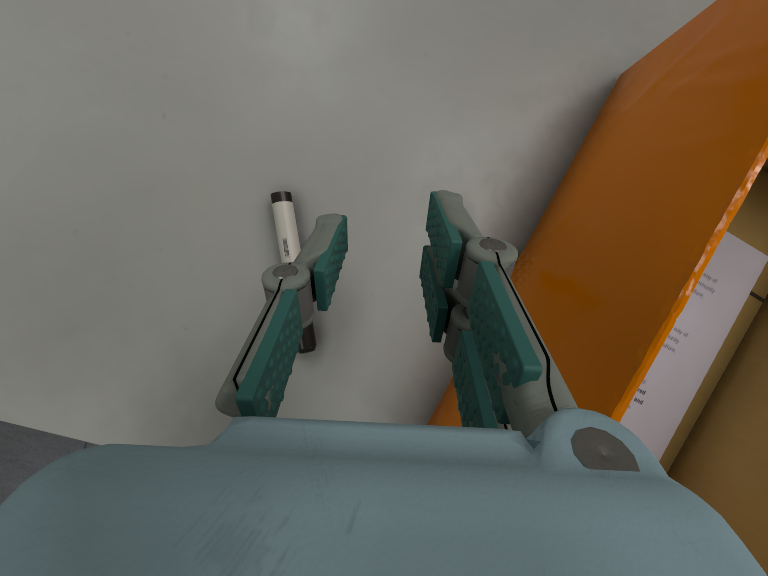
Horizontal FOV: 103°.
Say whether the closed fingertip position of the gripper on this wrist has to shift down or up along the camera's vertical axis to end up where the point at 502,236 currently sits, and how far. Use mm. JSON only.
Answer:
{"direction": "up", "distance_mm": 33}

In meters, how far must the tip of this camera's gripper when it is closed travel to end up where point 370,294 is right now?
0.147

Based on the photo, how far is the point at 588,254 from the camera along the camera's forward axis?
19.2 cm

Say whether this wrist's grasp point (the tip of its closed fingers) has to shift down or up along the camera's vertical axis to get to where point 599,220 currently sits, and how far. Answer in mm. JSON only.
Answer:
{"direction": "up", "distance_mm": 29}

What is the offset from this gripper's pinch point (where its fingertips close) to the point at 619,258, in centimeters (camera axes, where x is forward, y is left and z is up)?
(3.7, -12.8, 0.2)

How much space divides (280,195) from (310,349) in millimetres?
130

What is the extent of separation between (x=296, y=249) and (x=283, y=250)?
0.010 meters

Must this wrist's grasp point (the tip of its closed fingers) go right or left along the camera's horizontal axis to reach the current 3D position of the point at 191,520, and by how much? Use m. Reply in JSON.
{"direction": "left", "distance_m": 0.020}

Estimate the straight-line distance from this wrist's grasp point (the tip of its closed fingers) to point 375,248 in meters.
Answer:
0.145

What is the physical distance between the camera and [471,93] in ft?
0.894

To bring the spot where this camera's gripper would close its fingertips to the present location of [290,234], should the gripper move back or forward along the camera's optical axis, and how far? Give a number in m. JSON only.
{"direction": "forward", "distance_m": 0.122}

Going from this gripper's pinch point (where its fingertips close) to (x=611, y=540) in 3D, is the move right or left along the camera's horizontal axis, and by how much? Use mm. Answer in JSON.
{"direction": "right", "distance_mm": 22}

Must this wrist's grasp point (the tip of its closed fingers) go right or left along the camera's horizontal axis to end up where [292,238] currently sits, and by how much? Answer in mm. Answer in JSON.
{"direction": "left", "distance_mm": 76}

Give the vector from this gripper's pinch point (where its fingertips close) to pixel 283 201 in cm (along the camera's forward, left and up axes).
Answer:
(12.0, 8.3, 5.6)

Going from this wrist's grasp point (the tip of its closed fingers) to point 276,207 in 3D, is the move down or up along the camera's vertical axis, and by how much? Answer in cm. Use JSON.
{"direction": "up", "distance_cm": 5.1}

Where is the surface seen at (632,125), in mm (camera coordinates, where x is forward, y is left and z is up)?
(220, -179, 117)

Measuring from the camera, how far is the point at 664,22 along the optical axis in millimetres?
281

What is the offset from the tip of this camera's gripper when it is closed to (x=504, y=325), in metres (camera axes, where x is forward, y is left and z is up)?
(-0.067, -0.024, -0.022)

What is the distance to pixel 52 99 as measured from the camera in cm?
24.9
